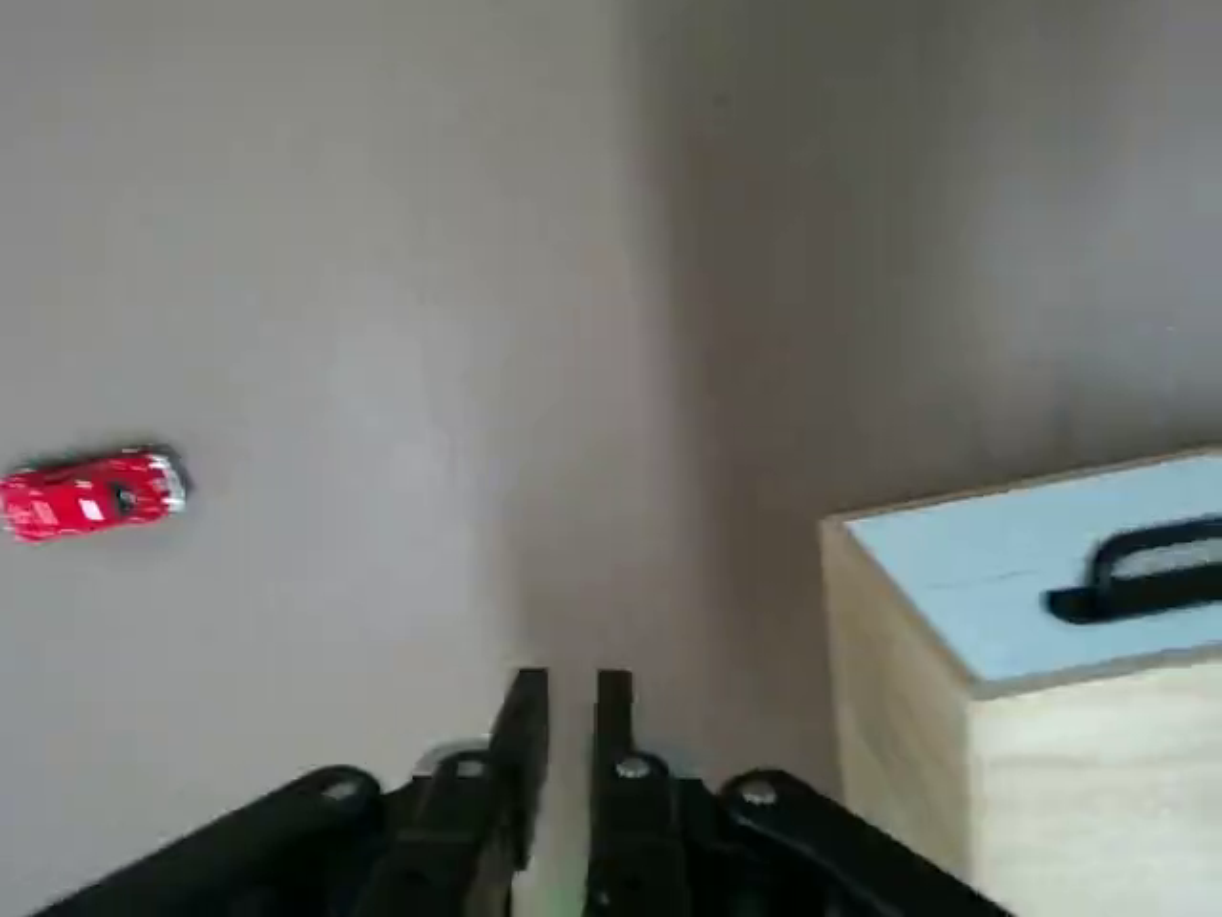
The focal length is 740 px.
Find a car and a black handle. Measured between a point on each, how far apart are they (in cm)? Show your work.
Car: pixel (92, 493), depth ≈ 45.5 cm
Black handle: pixel (1146, 558), depth ≈ 34.3 cm
Offset across the image ≈ 57.2 cm
Depth offset = 45.5 - 34.3 = 11.2 cm
Distance = √(offset across the image² + depth offset²) = √(57.2² + 11.2²) = 58.3 cm
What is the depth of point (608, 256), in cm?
44.2
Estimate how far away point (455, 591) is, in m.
0.508
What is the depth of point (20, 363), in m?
0.449
